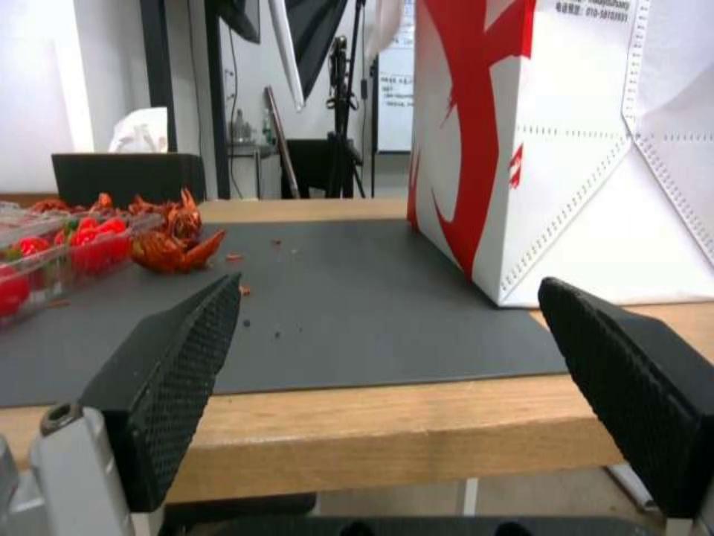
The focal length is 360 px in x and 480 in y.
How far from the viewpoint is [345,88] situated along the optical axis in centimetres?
201.4

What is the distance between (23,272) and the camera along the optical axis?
0.256 m

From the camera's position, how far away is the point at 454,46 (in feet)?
1.054

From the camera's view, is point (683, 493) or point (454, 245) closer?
point (683, 493)

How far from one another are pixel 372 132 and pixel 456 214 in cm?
233.9

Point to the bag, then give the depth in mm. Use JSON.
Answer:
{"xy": [566, 149], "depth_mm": 247}

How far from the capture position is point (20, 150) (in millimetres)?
694

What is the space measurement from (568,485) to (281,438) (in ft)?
4.509

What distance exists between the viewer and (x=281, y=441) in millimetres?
153

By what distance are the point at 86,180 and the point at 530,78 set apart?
73.8cm

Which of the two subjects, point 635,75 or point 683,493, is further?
point 635,75

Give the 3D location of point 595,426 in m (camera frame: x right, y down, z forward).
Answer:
(0.107, 0.054, 0.163)

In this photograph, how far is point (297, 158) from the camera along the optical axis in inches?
109.33

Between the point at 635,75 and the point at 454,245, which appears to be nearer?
the point at 635,75

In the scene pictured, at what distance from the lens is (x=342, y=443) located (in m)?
0.154

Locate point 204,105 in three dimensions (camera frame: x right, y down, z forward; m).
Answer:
(-0.581, -0.462, 1.349)

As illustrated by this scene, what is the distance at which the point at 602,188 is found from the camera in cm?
25.6

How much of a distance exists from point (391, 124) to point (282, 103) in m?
0.800
